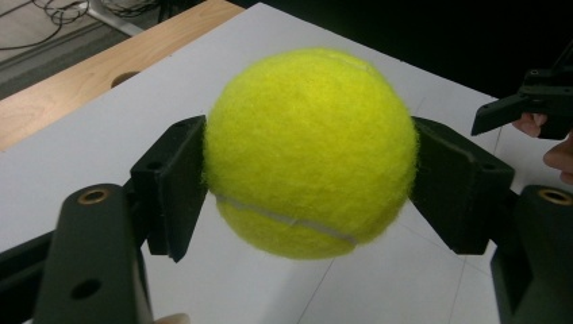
Along the viewing direction, how far away is the spot at column 225, row 240?
(a) 0.9 in
(b) 9.3 in
(c) 1.9 in
(d) 4.2 in
(b) 9.3 in
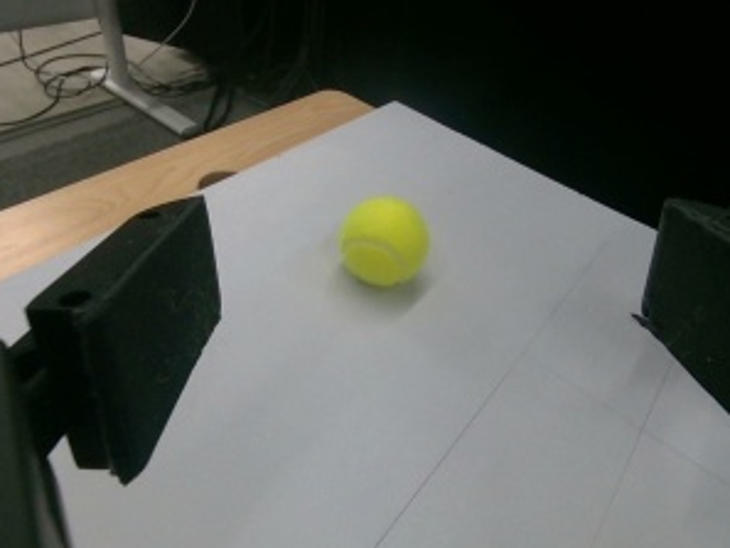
Along the viewing direction, how far away is the spot at column 210, row 281?
(a) 4.1 in
(b) 2.1 in
(a) 4.1 in
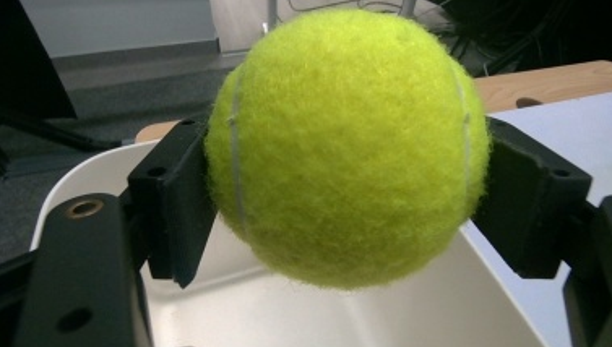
Along the viewing direction, how far away is the spot at column 30, row 193?
(a) 25.7 in
(b) 45.3 in
(b) 45.3 in
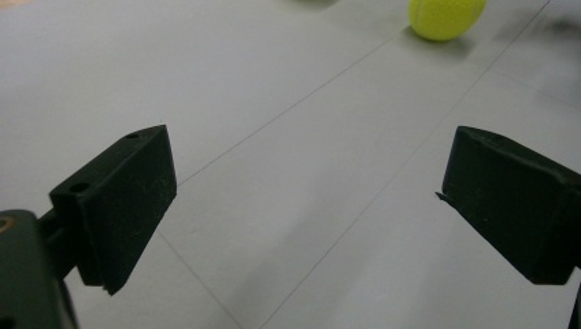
Along the viewing direction, how far away is the spot at column 551, row 115?
(a) 9.5 in
(b) 4.4 in
(a) 9.5 in
